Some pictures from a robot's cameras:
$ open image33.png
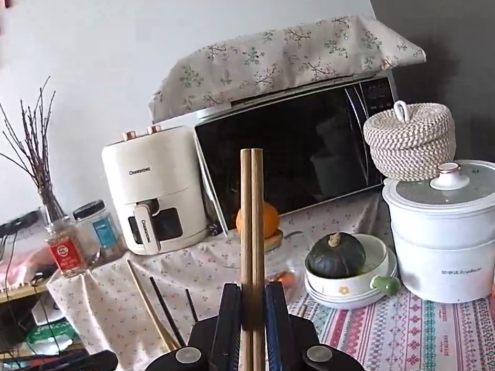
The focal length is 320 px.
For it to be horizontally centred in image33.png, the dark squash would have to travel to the left.
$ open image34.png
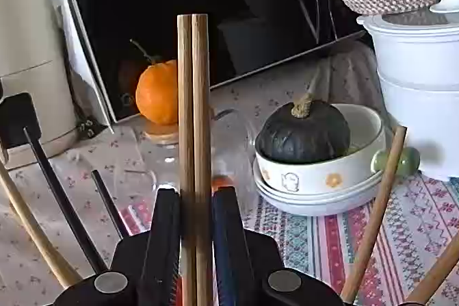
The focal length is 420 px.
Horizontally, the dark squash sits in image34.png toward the right.
